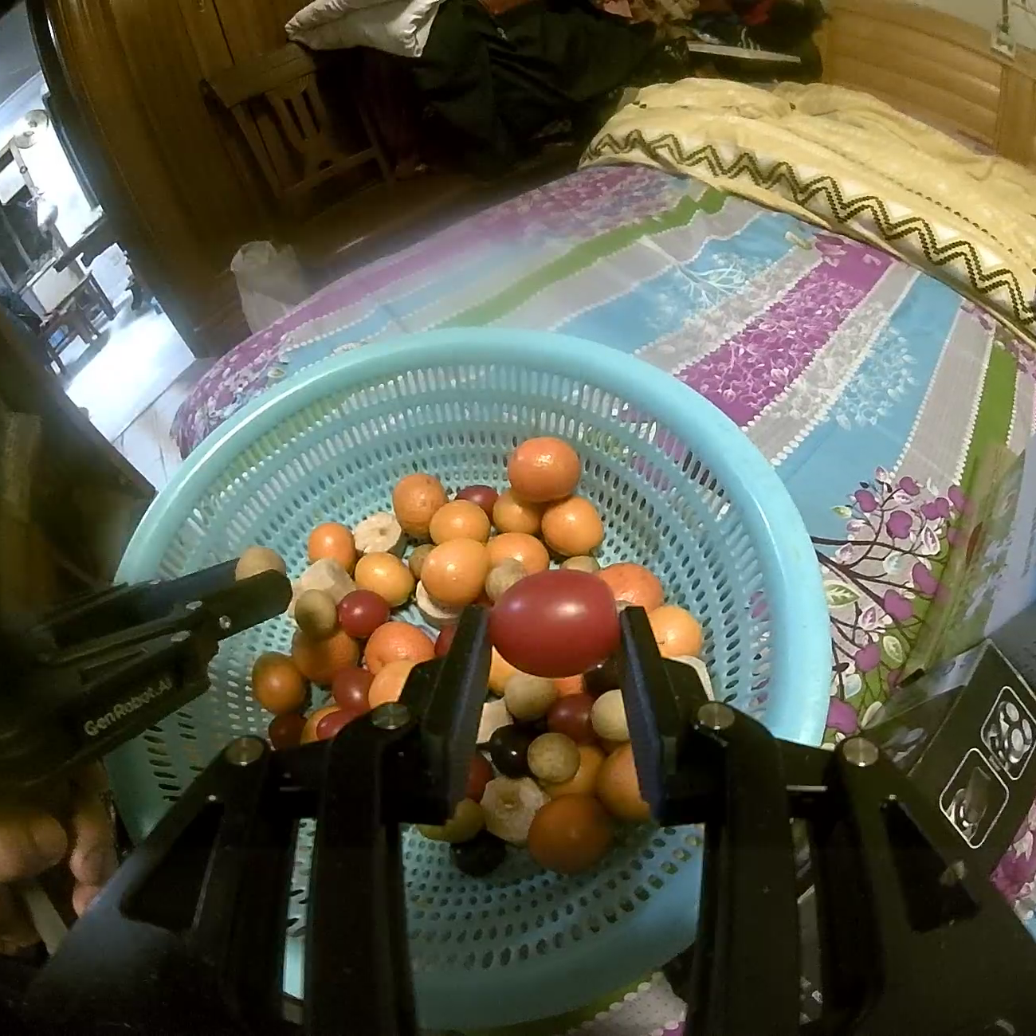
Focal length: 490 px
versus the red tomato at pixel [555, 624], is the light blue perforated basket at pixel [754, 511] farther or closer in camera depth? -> farther
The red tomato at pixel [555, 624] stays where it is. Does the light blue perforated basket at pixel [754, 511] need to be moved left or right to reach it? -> left
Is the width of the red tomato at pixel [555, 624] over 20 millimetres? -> yes
